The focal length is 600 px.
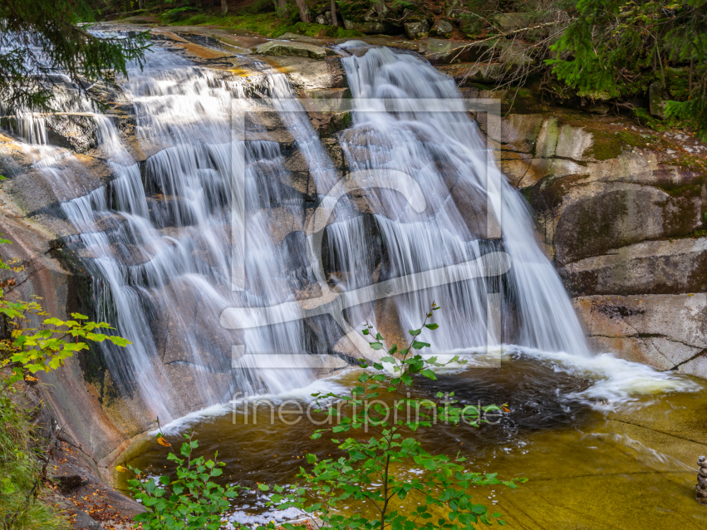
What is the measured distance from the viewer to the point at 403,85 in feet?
46.4

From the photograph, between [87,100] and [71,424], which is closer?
[71,424]

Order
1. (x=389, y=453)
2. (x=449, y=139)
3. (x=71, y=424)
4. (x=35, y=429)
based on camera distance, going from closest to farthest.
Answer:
(x=389, y=453) → (x=35, y=429) → (x=71, y=424) → (x=449, y=139)

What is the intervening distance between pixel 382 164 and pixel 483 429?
6.19 meters

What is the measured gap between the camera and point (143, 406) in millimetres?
7573

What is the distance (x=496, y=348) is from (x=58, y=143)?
27.0ft

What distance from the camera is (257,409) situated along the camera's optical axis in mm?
8068

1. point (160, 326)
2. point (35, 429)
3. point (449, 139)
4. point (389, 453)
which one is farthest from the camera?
point (449, 139)

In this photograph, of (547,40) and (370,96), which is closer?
(547,40)

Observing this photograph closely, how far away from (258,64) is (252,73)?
0.76 metres

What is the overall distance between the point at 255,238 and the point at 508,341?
488cm

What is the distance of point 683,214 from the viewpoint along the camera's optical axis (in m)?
10.5

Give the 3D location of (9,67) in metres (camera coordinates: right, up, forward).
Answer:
(-3.41, 1.96, 6.02)

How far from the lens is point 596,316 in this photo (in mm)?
10485

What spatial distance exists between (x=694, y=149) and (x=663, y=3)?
231 inches

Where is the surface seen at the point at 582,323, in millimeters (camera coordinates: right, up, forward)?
(4059, -1035, 10529)

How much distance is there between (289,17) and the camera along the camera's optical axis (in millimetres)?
21248

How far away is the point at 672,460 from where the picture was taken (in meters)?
6.86

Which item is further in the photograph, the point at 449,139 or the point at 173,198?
the point at 449,139

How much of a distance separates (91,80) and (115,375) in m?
3.51

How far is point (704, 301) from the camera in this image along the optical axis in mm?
9928

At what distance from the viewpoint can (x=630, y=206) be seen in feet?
35.2

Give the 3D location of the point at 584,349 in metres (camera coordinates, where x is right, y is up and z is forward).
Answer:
(3.99, -1.46, 10.28)
